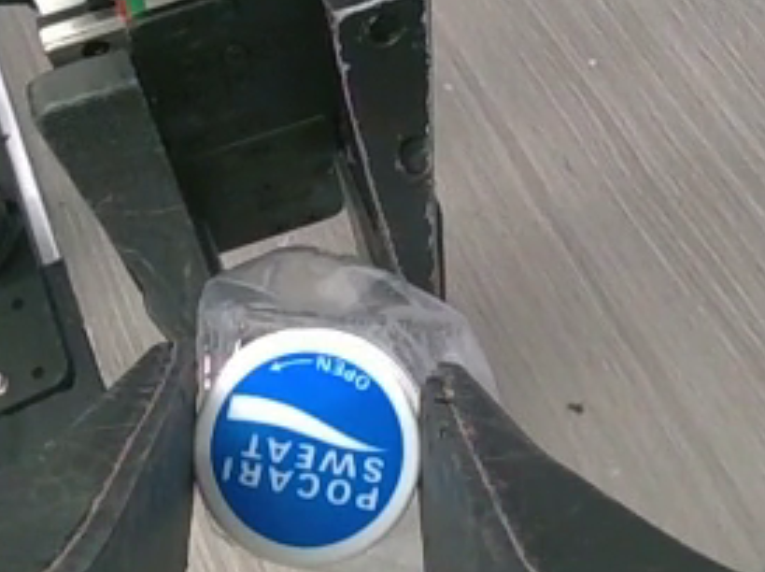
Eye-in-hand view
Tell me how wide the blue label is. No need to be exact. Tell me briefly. Around 2 cm, I'd say.
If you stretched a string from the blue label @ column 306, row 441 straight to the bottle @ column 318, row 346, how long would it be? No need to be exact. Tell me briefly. Roughly 1 cm.
